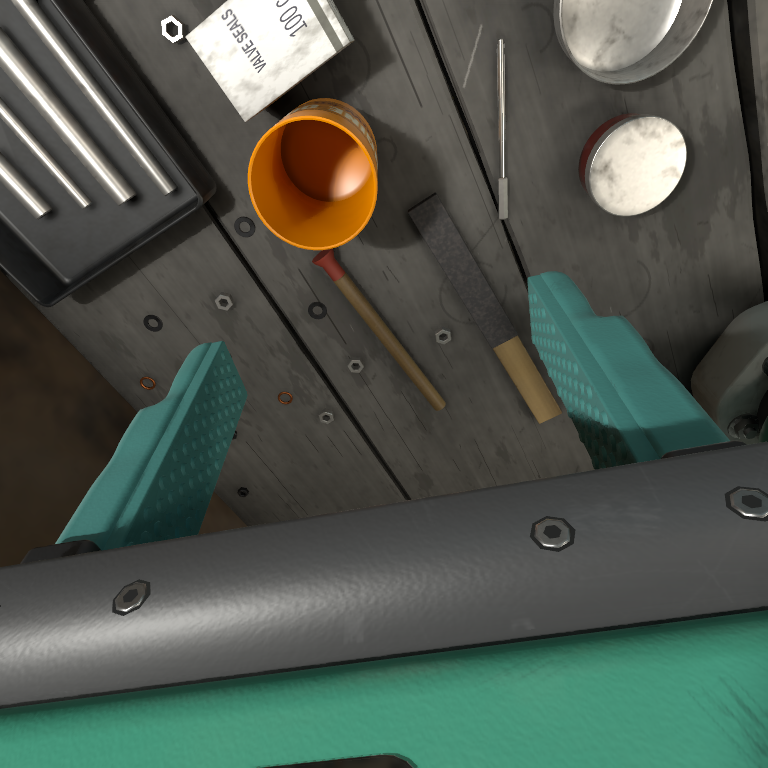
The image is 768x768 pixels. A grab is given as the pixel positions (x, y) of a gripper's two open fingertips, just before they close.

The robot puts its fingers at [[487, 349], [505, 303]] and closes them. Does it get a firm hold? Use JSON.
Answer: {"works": false, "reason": "slips"}

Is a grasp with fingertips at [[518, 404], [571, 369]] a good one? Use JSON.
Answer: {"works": false, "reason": "off_balance"}

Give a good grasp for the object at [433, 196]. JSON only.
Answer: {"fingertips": [[468, 334], [519, 307]]}

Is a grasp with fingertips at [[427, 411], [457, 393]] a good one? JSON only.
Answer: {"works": false, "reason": "off_balance"}

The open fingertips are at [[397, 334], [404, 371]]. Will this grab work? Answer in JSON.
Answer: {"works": false, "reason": "too_narrow"}

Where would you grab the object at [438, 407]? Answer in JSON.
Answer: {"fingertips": [[371, 344], [403, 323]]}

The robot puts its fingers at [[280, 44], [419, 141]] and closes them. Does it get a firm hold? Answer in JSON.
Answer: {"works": false, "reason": "slips"}

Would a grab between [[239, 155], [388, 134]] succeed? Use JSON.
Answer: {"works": true}

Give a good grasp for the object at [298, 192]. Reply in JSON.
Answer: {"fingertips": [[247, 136], [384, 210]]}

